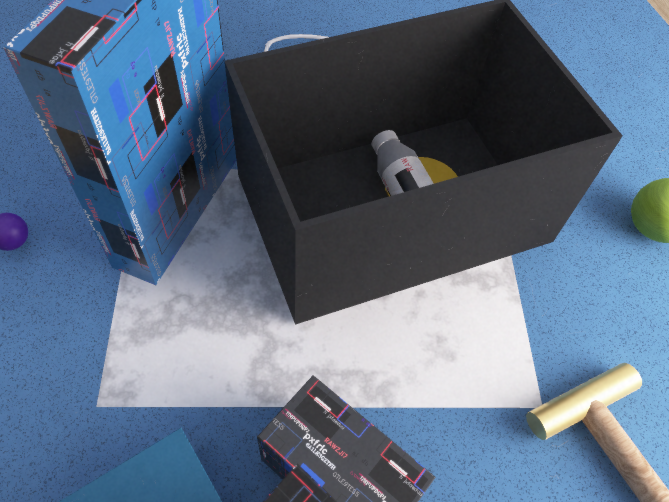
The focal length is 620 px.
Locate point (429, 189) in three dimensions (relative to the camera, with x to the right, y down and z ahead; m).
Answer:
(0.076, -0.050, 0.501)

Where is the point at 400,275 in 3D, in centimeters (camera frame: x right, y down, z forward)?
(6.5, 2.4, 61.3)

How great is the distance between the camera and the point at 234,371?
0.588 metres

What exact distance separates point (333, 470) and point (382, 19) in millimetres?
641

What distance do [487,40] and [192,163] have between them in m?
0.342

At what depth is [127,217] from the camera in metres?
0.528

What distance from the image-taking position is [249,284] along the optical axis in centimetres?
63.8

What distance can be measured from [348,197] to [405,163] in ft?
0.254

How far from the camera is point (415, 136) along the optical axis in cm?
75.5

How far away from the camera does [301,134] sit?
0.684 meters

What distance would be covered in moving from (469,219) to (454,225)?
15mm

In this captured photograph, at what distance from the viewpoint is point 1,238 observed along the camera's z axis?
2.018 ft

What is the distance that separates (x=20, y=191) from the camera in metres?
0.685

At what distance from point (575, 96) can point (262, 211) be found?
312mm

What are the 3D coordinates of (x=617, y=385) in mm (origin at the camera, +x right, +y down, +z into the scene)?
(259, 123, 575)

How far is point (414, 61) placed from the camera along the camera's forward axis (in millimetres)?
656

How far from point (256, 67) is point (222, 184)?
166 millimetres

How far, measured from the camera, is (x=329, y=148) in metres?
0.723
